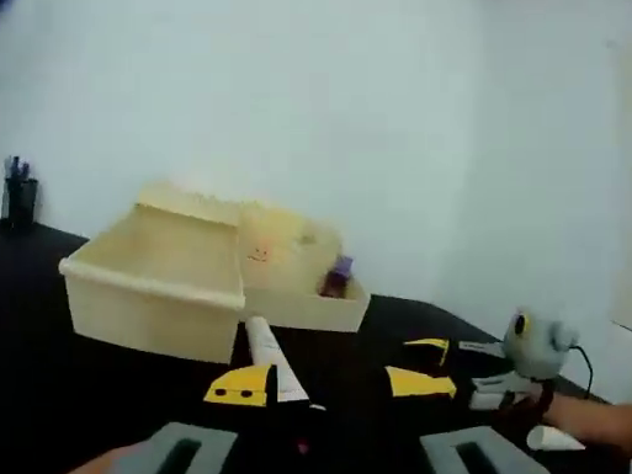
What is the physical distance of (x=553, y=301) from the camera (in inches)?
14.83

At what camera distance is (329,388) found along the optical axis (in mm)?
229

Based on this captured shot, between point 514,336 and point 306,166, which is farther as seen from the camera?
point 306,166

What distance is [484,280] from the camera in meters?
0.568

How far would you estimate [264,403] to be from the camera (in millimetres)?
77

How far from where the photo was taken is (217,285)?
0.155m

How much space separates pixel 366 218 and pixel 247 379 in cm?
53.0

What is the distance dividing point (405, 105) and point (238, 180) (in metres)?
0.437

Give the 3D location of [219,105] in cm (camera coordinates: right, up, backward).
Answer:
(-18.8, 25.4, -43.4)

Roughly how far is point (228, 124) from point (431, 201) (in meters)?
0.528

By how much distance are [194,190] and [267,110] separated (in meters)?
0.210

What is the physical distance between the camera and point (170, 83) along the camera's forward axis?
0.387 metres

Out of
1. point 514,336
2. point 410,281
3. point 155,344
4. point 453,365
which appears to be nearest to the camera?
point 155,344

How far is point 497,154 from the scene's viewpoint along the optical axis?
58.2cm

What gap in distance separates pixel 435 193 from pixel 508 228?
22.0 centimetres

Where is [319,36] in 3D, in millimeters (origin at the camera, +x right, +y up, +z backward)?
(-1, 454, -461)

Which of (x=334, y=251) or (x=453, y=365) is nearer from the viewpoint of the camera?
(x=453, y=365)

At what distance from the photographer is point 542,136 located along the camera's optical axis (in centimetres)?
44.0

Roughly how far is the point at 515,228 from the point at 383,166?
37.0 cm

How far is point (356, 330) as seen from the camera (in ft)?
1.267

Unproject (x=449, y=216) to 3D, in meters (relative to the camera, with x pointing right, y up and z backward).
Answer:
(0.378, 0.064, -0.675)

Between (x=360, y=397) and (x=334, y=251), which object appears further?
(x=334, y=251)

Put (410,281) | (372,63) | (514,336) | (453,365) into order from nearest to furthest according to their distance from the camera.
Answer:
(514,336) → (453,365) → (372,63) → (410,281)
